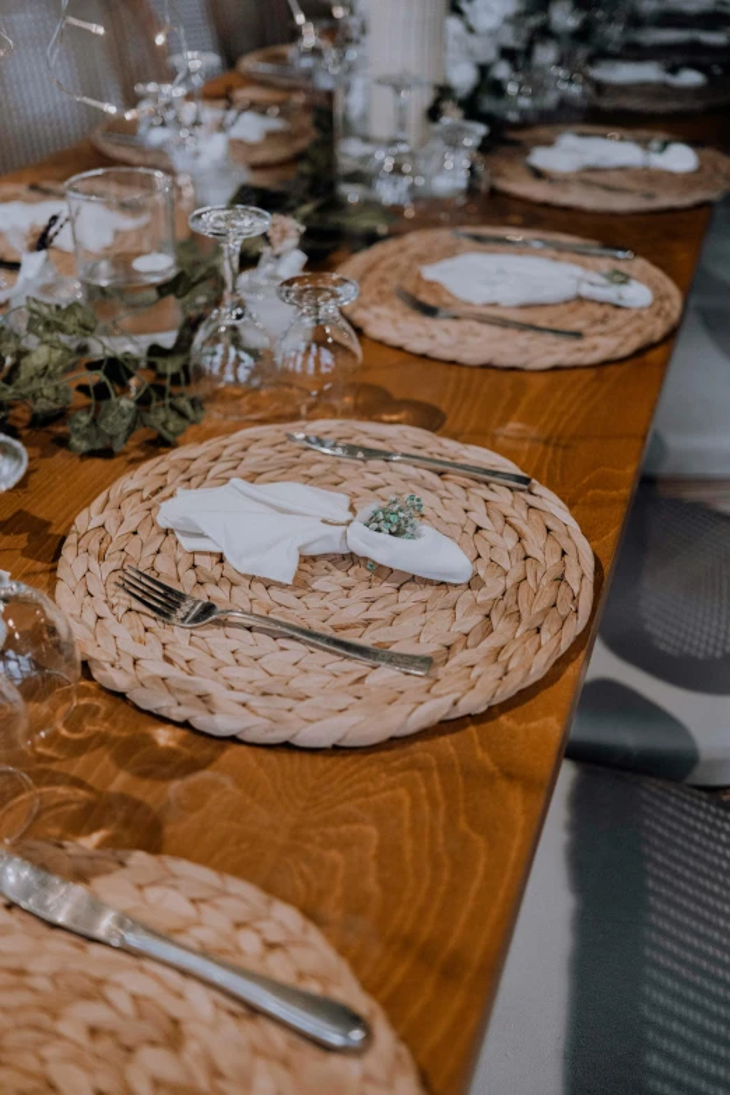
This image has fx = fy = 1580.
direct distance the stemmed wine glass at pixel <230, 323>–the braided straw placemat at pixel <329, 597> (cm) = 32
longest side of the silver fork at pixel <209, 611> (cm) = 21
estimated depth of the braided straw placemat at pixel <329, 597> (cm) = 105
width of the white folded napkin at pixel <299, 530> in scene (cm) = 7
